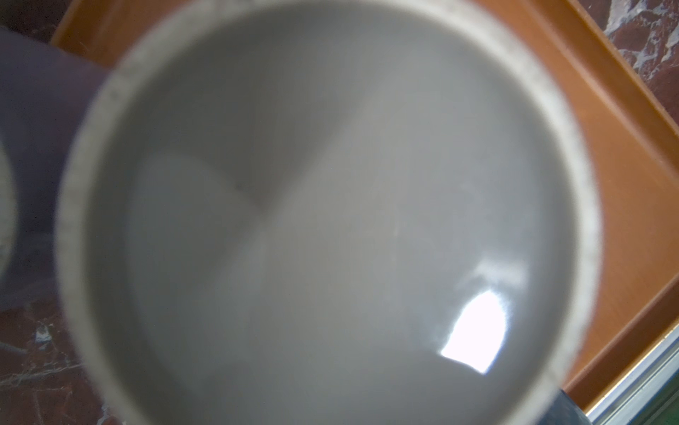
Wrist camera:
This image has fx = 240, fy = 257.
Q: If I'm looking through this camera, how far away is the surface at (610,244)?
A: ~6.2 in
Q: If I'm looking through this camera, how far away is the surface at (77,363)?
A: ~6.3 in
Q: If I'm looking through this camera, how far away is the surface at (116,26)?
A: ~5.0 in
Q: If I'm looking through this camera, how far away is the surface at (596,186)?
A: ~6.0 in
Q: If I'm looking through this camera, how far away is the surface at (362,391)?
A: ~2.6 in
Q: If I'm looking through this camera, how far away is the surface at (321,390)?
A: ~2.6 in
